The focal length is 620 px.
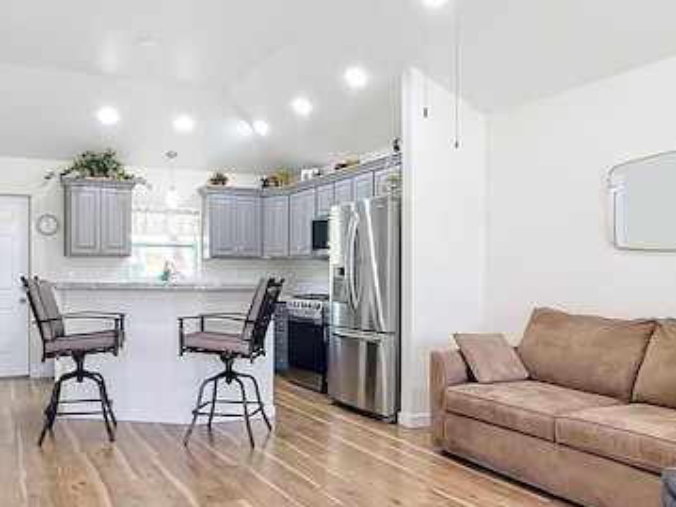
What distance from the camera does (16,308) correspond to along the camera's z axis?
6668 millimetres

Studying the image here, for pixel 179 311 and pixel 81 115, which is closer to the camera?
pixel 179 311

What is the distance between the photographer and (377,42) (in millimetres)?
4871

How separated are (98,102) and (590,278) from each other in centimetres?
503

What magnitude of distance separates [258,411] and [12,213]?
3.99 metres

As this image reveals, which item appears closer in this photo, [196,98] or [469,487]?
[469,487]

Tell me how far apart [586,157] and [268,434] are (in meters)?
2.98

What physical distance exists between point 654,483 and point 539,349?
1445mm

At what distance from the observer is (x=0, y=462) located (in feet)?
11.8

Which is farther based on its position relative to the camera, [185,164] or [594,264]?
[185,164]

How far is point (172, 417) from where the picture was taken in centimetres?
477

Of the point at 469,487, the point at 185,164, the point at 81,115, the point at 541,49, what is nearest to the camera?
the point at 469,487

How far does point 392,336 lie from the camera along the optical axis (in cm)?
492

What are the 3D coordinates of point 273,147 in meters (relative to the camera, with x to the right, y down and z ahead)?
(-0.80, -1.29, 7.56)

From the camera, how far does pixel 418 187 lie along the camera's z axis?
4875mm

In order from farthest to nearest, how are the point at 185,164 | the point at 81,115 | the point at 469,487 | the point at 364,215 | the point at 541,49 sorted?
the point at 185,164 > the point at 81,115 > the point at 364,215 > the point at 541,49 > the point at 469,487

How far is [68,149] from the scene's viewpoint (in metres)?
6.88

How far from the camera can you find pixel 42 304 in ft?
13.3

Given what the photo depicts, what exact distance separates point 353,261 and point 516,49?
6.76ft

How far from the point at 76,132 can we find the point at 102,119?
36 centimetres

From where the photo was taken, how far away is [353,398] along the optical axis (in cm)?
526

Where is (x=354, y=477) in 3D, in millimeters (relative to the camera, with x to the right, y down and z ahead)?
(91, 1293, 3522)

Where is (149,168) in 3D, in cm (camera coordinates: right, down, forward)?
(-235, -105, 752)
